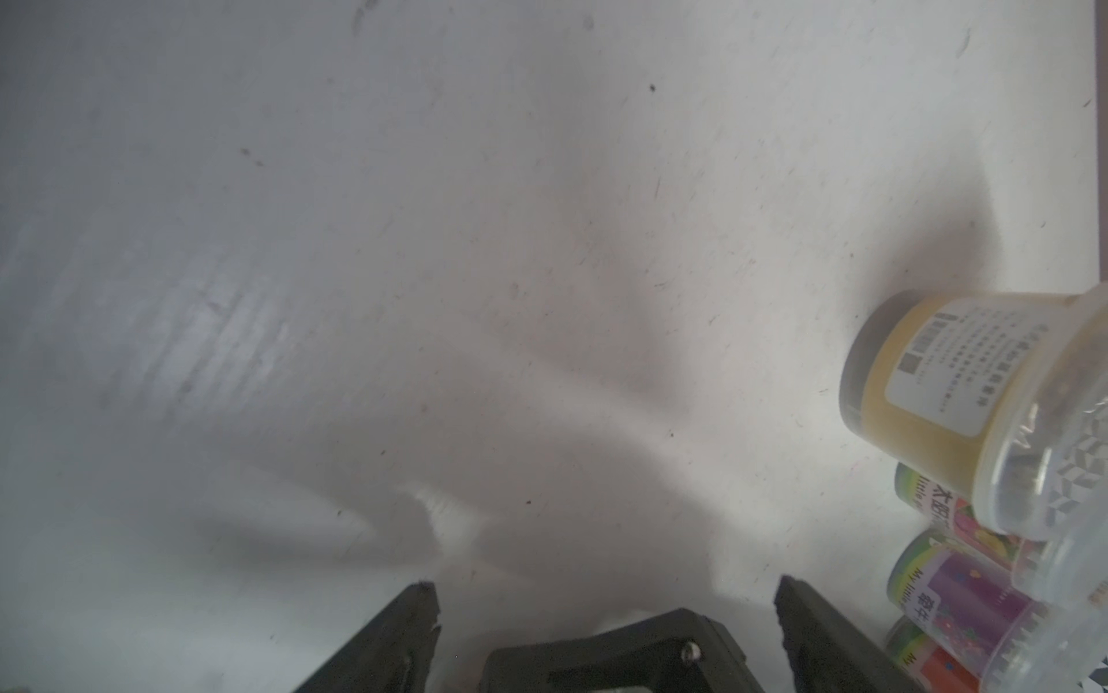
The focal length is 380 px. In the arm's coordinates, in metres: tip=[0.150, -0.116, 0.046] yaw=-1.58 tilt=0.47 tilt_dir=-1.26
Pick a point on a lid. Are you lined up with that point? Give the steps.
Lid: at (1040, 489)
Going straight down, the gripper lands at: (545, 513)
Error right in the picture ~ 0.132 m
Error up in the picture ~ 0.011 m
Picture right, in the arm's axes = (cos(yaw), sin(yaw)) = (cos(-1.58), sin(-1.58)) = (-0.009, -1.000)
Picture up, in the arm's axes = (-sin(yaw), cos(yaw)) = (1.000, -0.009)
Move = error right * picture right + error up * picture up = 0.132 * (-0.009, -1.000) + 0.011 * (1.000, -0.009) = (0.010, -0.132) m
New position = tip + move = (0.150, -0.116) + (0.010, -0.132) = (0.160, -0.248) m
Distance to move = sqrt(0.010**2 + (-0.132)**2) = 0.132 m
Lined up (within 0.02 m)? 0.132 >= 0.02, so no
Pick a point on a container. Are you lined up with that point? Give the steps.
Container: at (975, 386)
Going straight down, the gripper lands at: (545, 513)
Error right in the picture ~ 0.127 m
Error up in the picture ~ 0.036 m
Picture right, in the arm's axes = (cos(yaw), sin(yaw)) = (cos(-1.58), sin(-1.58)) = (-0.009, -1.000)
Picture up, in the arm's axes = (-sin(yaw), cos(yaw)) = (1.000, -0.009)
Move = error right * picture right + error up * picture up = 0.127 * (-0.009, -1.000) + 0.036 * (1.000, -0.009) = (0.035, -0.127) m
New position = tip + move = (0.150, -0.116) + (0.035, -0.127) = (0.185, -0.243) m
Distance to move = sqrt(0.035**2 + (-0.127)**2) = 0.132 m
Lined up (within 0.02 m)? 0.132 >= 0.02, so no
